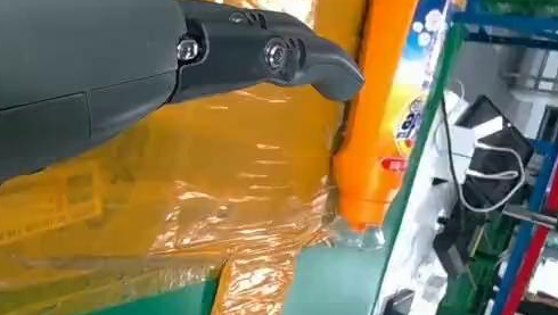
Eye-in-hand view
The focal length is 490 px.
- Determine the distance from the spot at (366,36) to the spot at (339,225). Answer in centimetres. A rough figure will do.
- Approximately 22cm.
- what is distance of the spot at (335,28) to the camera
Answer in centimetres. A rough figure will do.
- Approximately 46cm.
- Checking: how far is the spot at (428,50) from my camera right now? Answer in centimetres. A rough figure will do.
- 47cm from the camera.
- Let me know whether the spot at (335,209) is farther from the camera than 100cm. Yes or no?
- No.
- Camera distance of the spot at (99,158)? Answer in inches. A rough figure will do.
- Maybe 10in.
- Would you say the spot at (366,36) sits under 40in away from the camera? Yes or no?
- Yes.
